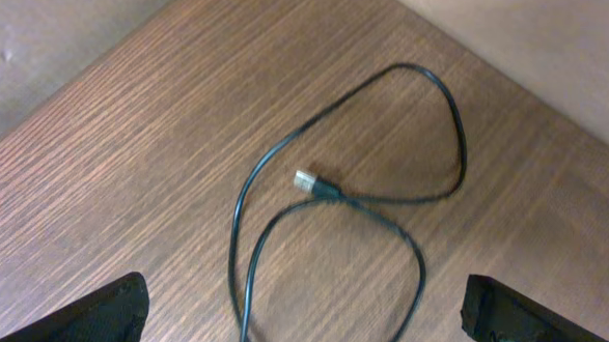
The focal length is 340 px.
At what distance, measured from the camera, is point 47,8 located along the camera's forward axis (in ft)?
0.660

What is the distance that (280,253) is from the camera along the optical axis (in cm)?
19.9

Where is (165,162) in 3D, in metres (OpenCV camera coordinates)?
(-0.088, -0.006, 0.214)

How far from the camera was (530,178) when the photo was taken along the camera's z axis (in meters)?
0.211

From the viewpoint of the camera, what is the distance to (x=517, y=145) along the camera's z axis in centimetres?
21.8

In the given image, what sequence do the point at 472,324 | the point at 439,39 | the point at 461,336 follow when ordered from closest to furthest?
1. the point at 472,324
2. the point at 461,336
3. the point at 439,39

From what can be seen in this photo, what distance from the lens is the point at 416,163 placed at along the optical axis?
214mm

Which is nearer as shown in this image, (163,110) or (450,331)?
(450,331)

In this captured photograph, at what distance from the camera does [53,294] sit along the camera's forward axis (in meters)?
0.193

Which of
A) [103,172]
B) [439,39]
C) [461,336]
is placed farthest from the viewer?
[439,39]

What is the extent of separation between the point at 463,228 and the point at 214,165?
0.522 feet

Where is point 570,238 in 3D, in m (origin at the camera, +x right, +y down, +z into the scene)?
(0.163, 0.042, 0.201)

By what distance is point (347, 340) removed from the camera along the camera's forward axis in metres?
0.186

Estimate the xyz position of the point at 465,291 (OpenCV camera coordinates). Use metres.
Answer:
(0.094, 0.070, 0.193)

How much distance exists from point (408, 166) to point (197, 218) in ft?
0.443

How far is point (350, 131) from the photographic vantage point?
22.0 centimetres

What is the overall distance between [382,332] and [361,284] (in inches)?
1.09

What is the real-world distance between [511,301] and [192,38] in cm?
24.1

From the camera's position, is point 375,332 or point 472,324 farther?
point 375,332

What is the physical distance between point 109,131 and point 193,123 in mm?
54

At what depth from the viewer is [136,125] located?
0.221 meters

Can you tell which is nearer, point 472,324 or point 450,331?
point 472,324

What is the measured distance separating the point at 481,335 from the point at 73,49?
278 millimetres
